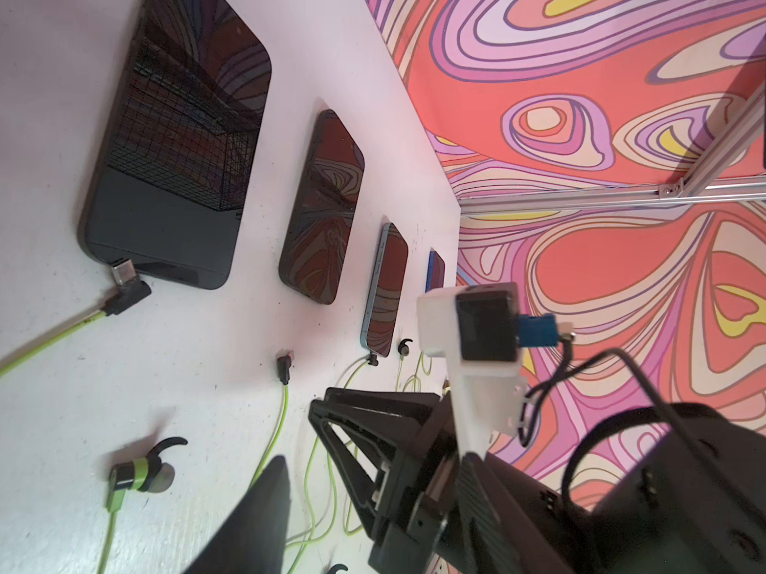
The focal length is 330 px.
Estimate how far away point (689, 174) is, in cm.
61.0
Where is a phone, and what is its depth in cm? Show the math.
Location: (330, 182)
Opposite edges: (304, 294), (342, 123)
Size in the image = sqrt((342 - 304)^2 + (294 - 123)^2) = 175 px
Physical size: about 15.1 cm
Distance = focal length * physical size / size in the image = 330 * 15.1 / 175 = 28.5 cm
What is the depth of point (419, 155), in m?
0.52
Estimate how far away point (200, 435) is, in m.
0.19
